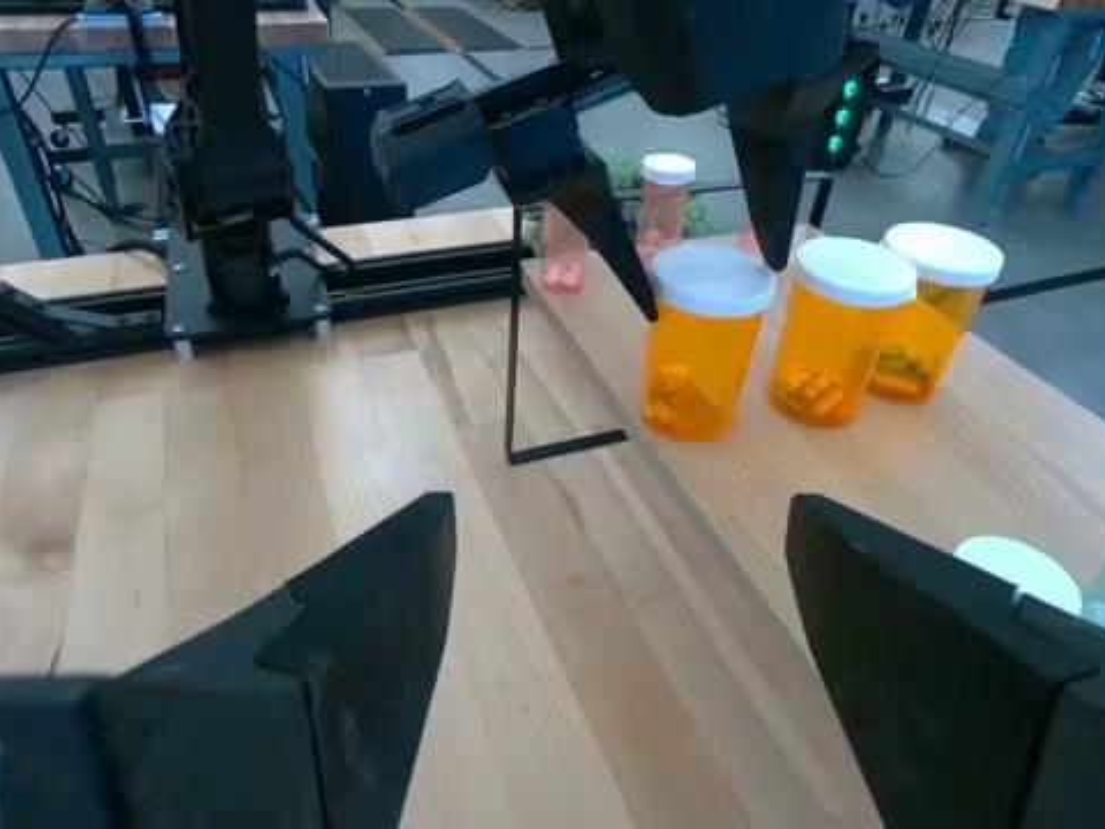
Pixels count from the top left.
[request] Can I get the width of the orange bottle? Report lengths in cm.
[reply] 3.9 cm
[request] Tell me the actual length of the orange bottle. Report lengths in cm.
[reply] 7.8 cm
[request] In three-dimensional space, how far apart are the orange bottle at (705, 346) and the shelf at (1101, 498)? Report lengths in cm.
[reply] 15.9 cm
